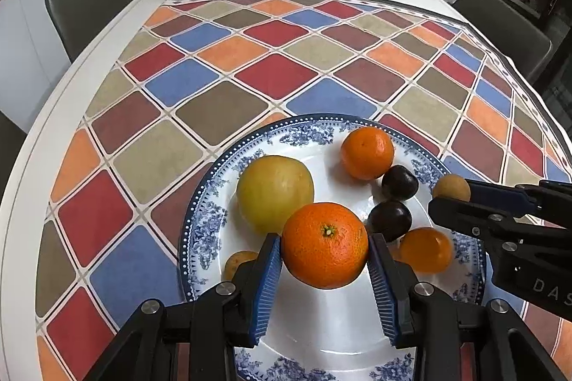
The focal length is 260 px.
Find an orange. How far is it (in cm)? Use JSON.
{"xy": [323, 246], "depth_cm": 9.7}
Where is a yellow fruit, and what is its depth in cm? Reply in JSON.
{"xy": [274, 185], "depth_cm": 13.9}
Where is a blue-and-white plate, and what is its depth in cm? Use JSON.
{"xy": [323, 354], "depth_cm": 12.7}
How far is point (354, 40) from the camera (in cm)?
33.0
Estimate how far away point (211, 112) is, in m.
0.22
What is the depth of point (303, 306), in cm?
14.3
